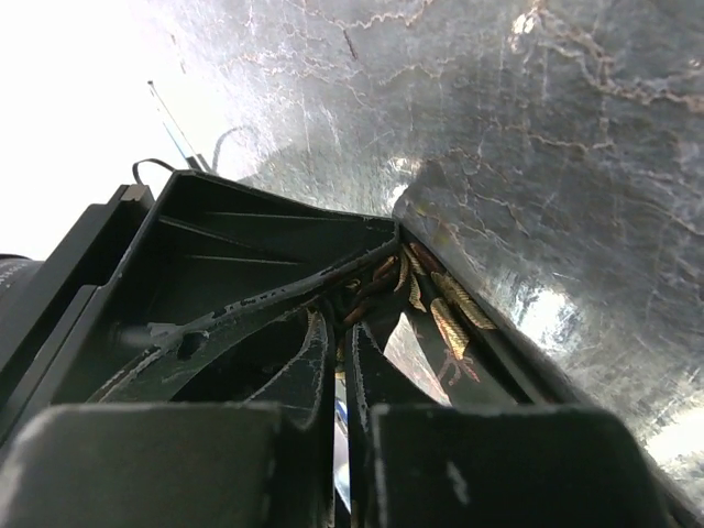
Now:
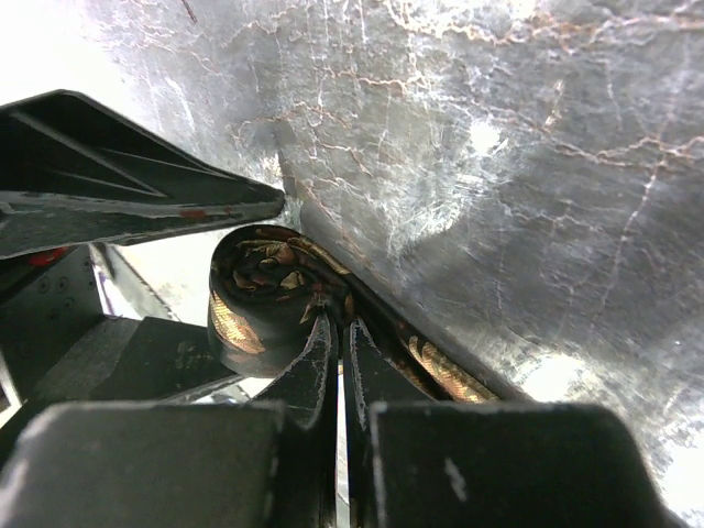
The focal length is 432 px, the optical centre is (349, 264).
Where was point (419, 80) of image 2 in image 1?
[609, 148]
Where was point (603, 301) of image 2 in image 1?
out of view
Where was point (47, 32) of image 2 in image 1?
[222, 55]
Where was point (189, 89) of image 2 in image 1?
[341, 119]
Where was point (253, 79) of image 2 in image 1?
[408, 119]
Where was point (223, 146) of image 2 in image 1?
[367, 176]
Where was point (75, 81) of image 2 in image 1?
[238, 98]
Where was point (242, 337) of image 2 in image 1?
hidden
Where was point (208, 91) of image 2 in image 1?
[359, 124]
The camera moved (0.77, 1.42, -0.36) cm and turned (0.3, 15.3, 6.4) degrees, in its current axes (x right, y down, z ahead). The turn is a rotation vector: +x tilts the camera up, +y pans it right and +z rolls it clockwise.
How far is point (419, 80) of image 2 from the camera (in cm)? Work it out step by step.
Match in image 1: (609, 148)
Lens distortion: small
With the camera's turn undone = (609, 148) rotated by (-0.3, -15.3, -6.4) degrees = (458, 143)
Shift in y = 143 - 80 = 63 px
Pixels from centre = 143 - 264 = -121 px
Depth = (focal length · move down - pixels from centre · move ahead) / shift = (432 · 1.42 - (-121) · (-0.36)) / 63 = (613.44 - 43.56) / 63 = 569.88 / 63 = 9.0 cm
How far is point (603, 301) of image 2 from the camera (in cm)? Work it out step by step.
Match in image 1: out of view, so can't triangulate
Depth ≈ 8.7 cm
